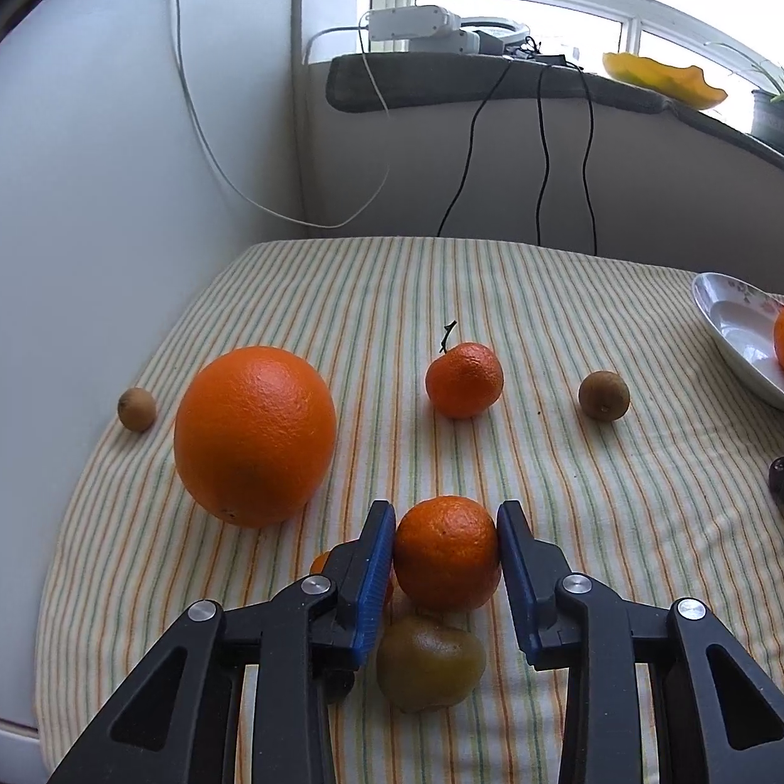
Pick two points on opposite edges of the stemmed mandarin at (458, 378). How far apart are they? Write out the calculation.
Real size ~ 3.7 cm
Opposite edges: (435, 408), (485, 345)
Size in the image = sqrt((485 - 435)**2 + (408 - 345)**2) = 80 px
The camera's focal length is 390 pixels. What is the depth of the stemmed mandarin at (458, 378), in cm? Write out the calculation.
Depth = focal length * real size / size in the image = 390 * 3.7 / 80 = 18.0 cm
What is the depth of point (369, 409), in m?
0.187
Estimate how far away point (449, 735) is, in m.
0.091
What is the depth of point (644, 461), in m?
0.172
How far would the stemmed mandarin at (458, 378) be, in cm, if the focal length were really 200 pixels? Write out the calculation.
Depth = focal length * real size / size in the image = 200 * 3.7 / 80 = 9.2 cm
